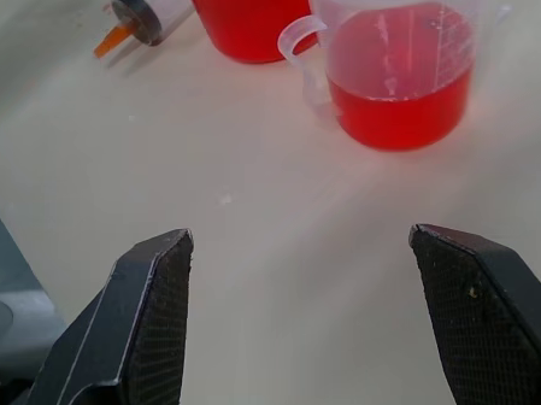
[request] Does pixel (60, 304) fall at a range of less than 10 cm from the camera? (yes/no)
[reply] no
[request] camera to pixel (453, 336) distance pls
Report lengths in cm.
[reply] 8.2 cm
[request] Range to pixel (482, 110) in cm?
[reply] 23.5 cm
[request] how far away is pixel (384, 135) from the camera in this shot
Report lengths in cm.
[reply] 23.1 cm
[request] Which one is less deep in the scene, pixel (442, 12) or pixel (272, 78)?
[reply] pixel (442, 12)
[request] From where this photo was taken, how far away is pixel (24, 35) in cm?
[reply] 37.9 cm
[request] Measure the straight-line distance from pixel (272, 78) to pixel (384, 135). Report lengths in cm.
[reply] 8.3 cm
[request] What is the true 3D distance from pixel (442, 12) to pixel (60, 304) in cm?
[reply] 21.7 cm
